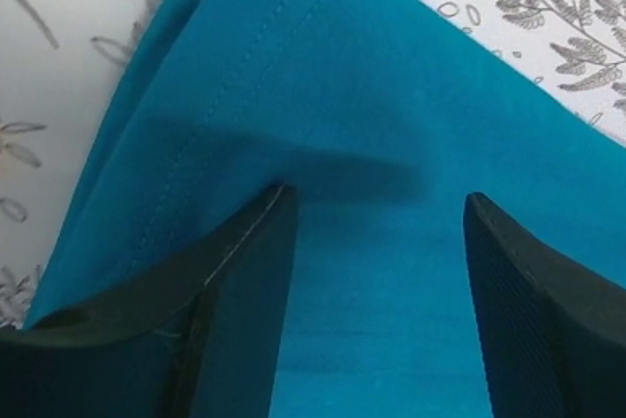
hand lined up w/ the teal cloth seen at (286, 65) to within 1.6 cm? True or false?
False.
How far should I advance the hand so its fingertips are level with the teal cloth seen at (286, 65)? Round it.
That'd be 2 cm.
